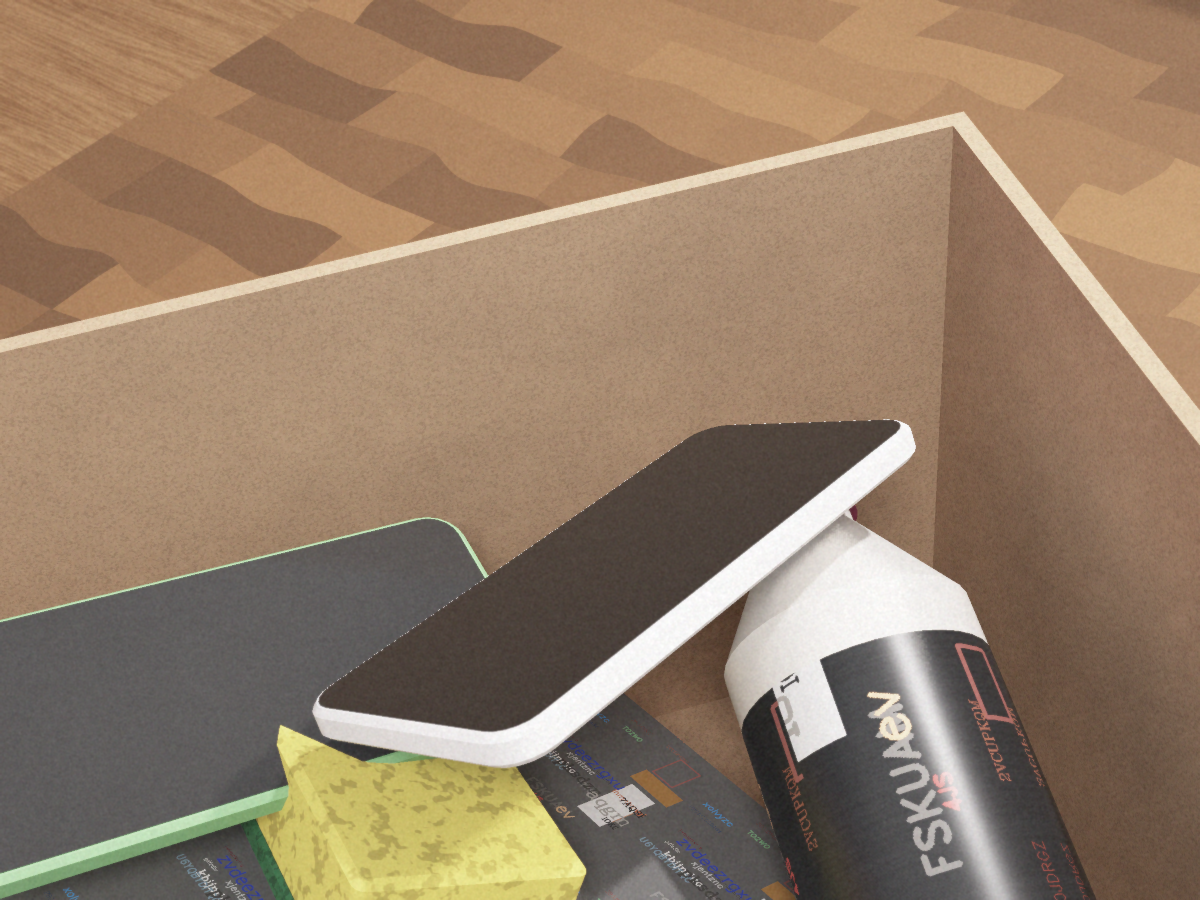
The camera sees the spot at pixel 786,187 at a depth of 0.478 m.
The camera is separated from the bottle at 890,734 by 0.407 m.
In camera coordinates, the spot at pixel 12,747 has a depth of 0.404 m.
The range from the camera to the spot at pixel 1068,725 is 0.508 m.
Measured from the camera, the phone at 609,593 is 0.399 m away.
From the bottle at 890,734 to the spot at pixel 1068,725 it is 0.123 m.
